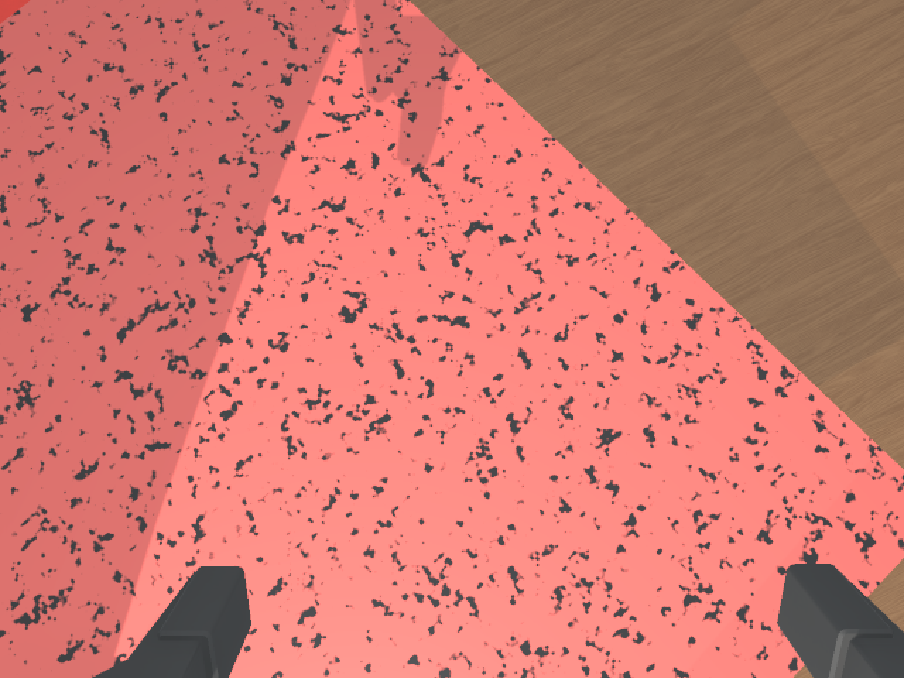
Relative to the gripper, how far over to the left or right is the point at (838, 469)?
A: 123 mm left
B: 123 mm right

B

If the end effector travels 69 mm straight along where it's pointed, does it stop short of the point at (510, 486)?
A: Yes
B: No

A

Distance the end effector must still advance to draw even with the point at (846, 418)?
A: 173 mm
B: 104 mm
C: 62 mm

B

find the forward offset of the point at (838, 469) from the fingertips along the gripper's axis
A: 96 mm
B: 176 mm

A

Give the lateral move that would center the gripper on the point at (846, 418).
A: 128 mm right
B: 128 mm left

A

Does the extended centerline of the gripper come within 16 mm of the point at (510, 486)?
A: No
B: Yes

A

